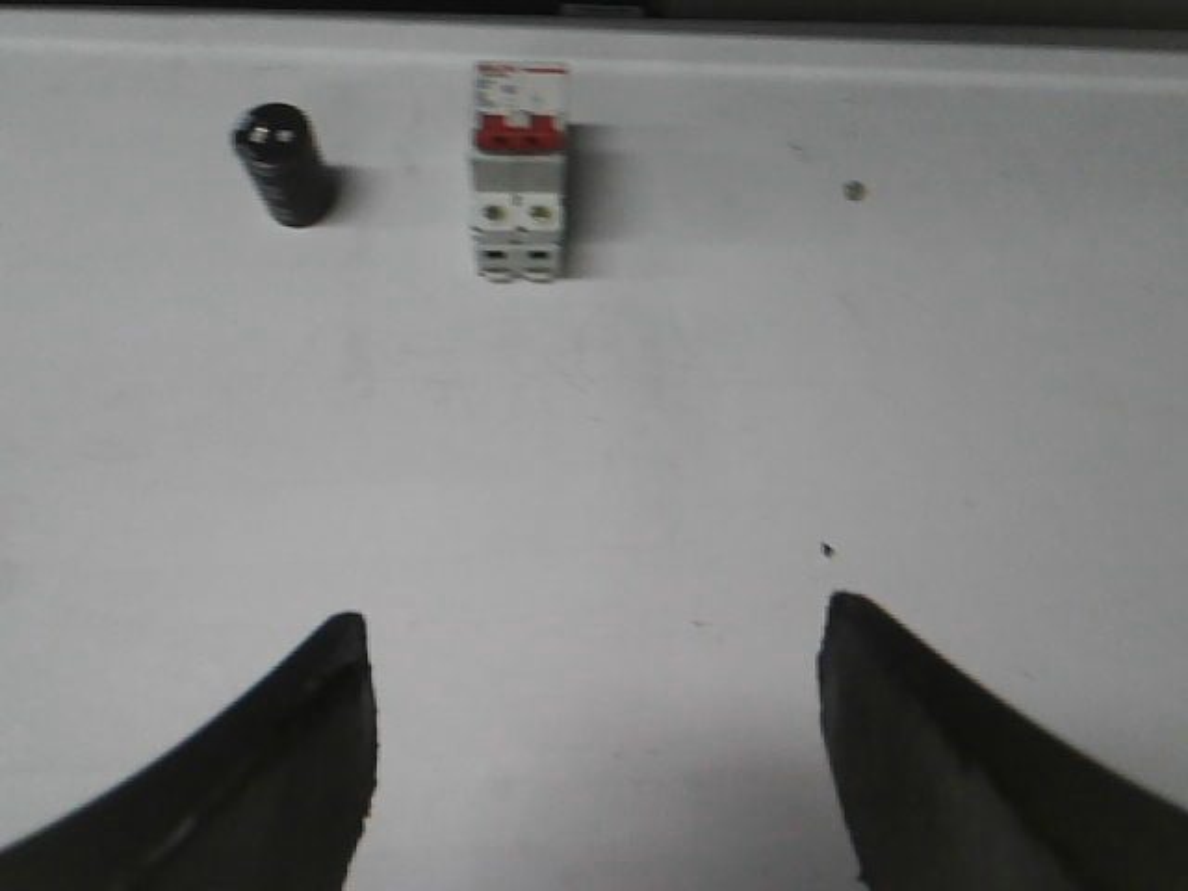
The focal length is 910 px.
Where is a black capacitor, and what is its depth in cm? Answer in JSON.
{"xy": [273, 143], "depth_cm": 35.2}
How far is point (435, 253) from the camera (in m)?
0.393
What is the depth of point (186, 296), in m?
0.382
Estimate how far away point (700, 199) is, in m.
0.408
